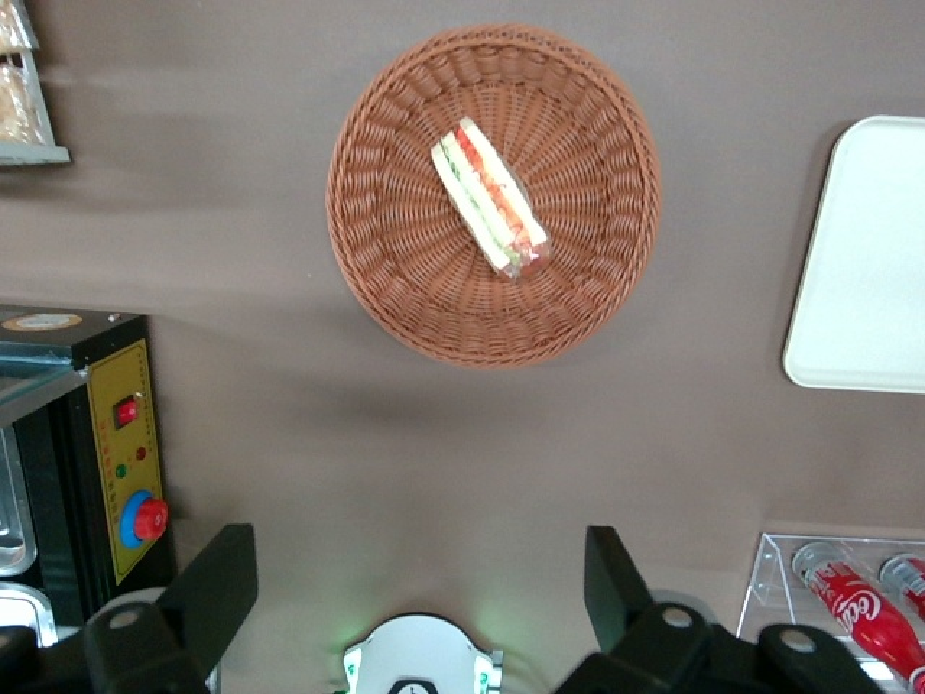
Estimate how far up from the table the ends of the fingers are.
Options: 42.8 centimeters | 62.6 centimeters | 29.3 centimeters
42.8 centimeters
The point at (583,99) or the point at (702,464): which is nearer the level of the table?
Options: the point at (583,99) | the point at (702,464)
the point at (702,464)
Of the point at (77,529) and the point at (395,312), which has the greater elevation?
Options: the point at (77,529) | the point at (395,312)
the point at (77,529)
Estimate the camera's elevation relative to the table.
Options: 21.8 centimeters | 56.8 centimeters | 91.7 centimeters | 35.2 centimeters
56.8 centimeters
